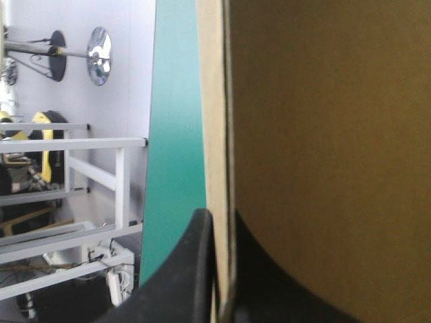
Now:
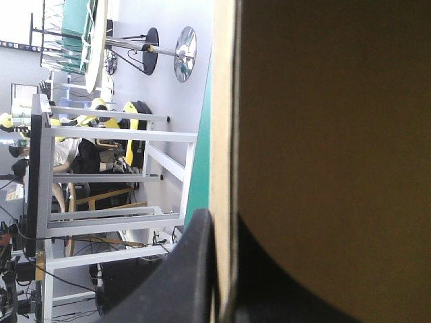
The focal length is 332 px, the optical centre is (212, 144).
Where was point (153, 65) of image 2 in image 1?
[62, 70]
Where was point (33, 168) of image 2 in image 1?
out of view
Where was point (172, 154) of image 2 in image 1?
[97, 163]
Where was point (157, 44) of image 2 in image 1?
[65, 47]
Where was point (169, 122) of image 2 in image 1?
[90, 130]
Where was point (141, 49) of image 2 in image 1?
[47, 52]
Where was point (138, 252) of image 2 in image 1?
[74, 272]
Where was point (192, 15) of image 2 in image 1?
[103, 14]
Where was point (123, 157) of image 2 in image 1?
[39, 174]
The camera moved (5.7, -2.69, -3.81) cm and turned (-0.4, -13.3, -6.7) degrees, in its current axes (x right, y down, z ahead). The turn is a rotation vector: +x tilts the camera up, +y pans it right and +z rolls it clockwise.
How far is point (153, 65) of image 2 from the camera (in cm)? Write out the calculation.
Match in image 1: (62, 70)
Lens distortion: small
Without the rotation = (62, 70) rotated by (0.4, 13.3, 6.7) degrees = (156, 61)
Shift in y = 61 - 65 = -4 px, too small to triangulate
Estimated depth ≈ 343.3 cm
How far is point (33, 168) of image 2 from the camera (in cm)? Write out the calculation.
Match in image 1: out of view, so can't triangulate
Estimated depth ≈ 167.3 cm
